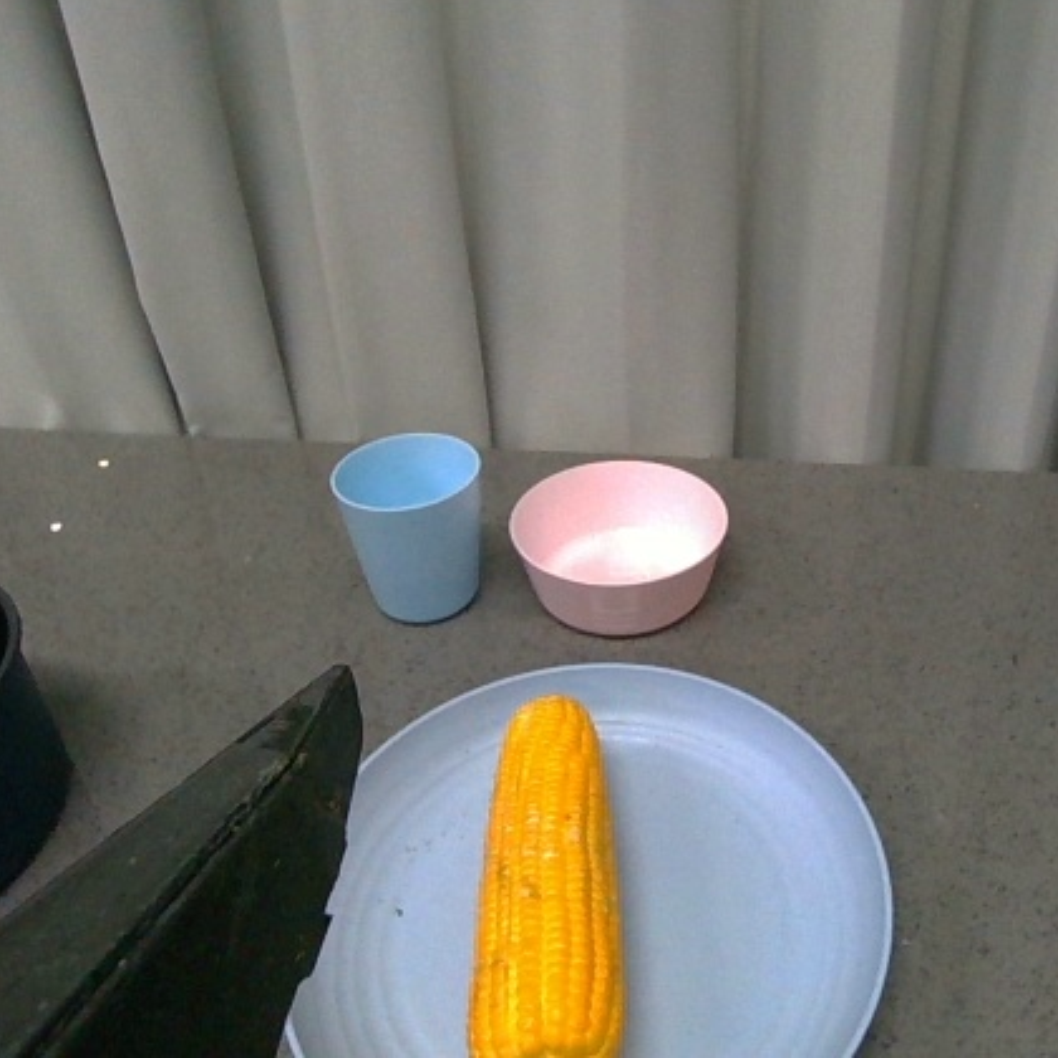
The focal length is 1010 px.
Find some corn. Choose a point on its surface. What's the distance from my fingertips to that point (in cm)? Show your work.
Where the fingertips would meet: at (750, 691), depth ≈ 10.0 cm
Corn: at (550, 880), depth ≈ 34.6 cm
Ahead = object depth - fingertip depth = 34.6 - 10.0 = 24.6 cm
Right of the fingertips ≈ -5.0 cm
Down from the fingertips ≈ 12.1 cm
Straight-line distance = √(ahead² + right² + down²) = √(24.6² + (-5.0)² + 12.1²) = 27.9 cm
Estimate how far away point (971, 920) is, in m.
0.387
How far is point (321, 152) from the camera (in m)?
0.590
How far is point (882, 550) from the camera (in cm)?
59.9
